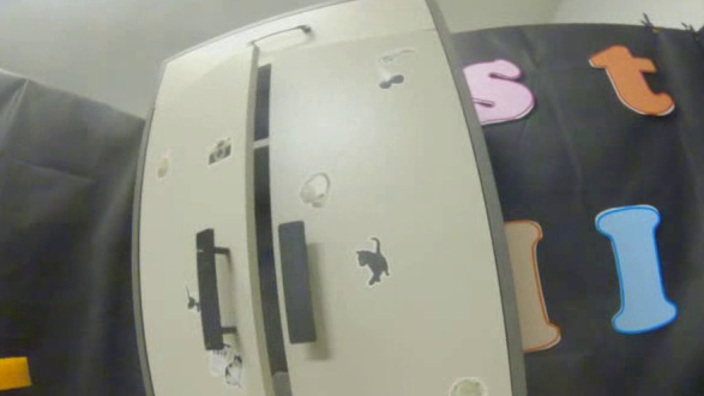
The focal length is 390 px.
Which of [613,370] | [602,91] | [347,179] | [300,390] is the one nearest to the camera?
[300,390]

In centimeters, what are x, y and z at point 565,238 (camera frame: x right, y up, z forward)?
(45.8, -7.6, 73.7)

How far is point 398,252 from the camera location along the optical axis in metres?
0.403

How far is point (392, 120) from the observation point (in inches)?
18.37

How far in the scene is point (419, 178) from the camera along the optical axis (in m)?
0.433

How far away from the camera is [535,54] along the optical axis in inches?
36.14

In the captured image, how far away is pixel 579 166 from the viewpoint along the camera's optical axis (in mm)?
776

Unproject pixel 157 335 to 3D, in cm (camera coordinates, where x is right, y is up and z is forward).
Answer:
(-28.2, -19.7, 46.3)

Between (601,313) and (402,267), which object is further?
(601,313)

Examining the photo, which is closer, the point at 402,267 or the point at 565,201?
the point at 402,267

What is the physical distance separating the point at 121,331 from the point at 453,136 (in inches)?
36.92

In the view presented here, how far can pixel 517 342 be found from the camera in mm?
353

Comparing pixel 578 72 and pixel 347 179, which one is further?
pixel 578 72

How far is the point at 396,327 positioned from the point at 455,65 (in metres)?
0.399

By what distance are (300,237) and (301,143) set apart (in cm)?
14.5

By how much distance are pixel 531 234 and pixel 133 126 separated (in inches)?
48.08

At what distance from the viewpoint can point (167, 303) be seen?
464 mm

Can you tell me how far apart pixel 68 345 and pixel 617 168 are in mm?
1421

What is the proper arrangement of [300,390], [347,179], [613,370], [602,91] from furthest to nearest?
[602,91] > [613,370] > [347,179] > [300,390]

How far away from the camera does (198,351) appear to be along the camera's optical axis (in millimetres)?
410

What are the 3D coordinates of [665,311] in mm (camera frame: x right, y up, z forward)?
(675, -227, 594)

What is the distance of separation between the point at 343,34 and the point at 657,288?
0.841 m

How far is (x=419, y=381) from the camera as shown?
34.8cm
